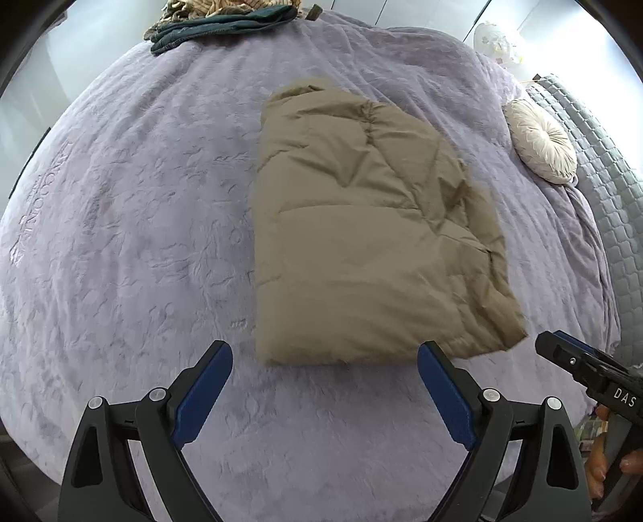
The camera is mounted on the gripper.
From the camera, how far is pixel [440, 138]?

Looks like 24.2 centimeters.

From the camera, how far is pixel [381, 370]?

Looks like 27.2 centimeters.

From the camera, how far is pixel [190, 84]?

Looks like 35.2 centimeters.

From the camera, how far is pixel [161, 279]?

Looks like 25.0 centimeters.

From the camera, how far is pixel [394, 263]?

Looks like 19.4 centimeters.

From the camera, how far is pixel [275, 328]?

Looks like 19.5 centimeters.

